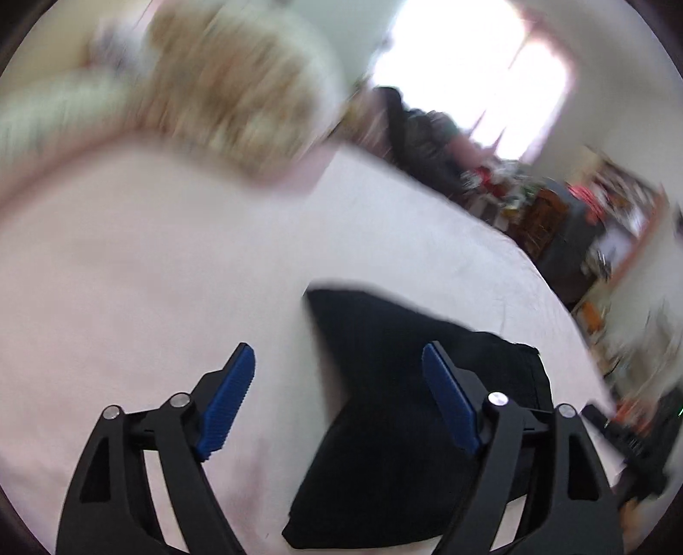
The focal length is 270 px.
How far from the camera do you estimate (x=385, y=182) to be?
32.58 inches

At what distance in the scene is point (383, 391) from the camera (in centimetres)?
18.7

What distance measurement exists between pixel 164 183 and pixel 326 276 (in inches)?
11.18

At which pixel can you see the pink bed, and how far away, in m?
(125, 277), 0.189 m

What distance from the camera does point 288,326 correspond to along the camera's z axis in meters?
0.246

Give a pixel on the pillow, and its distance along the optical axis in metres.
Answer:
[236,105], 0.393 metres

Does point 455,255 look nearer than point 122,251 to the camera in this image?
No

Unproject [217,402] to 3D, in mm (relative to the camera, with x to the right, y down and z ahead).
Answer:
(-40, 40, 72)

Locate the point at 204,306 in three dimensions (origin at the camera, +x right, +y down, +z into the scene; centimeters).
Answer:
(-12.3, 2.6, 21.6)

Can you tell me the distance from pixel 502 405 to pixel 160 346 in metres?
0.219

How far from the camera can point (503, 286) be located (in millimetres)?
621

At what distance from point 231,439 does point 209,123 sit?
19.98 inches

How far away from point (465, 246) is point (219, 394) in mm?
762

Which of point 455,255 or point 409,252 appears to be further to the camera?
point 455,255

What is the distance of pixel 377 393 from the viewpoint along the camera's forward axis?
186mm

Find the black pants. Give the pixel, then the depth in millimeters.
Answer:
(383,385), 192 millimeters

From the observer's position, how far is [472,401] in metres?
0.072

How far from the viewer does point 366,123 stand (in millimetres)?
1866

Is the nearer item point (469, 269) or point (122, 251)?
point (122, 251)

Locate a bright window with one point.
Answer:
(469,62)

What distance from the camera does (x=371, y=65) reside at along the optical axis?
1589 millimetres
